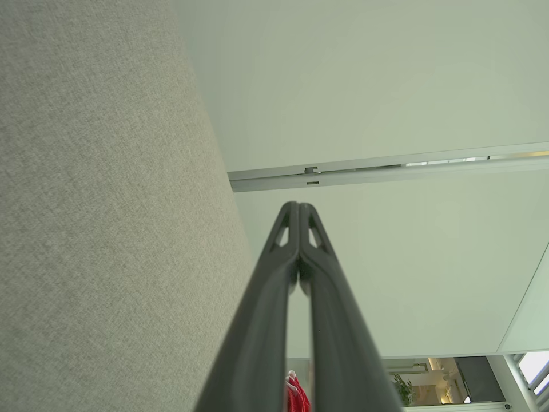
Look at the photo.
distance from camera to the spot at x=526, y=128	63.0 centimeters
3D dist the spot at x=528, y=248 to the spot at x=335, y=93	79.9 centimeters
distance the spot at x=526, y=128 to the spot at x=380, y=318	81.0 centimeters
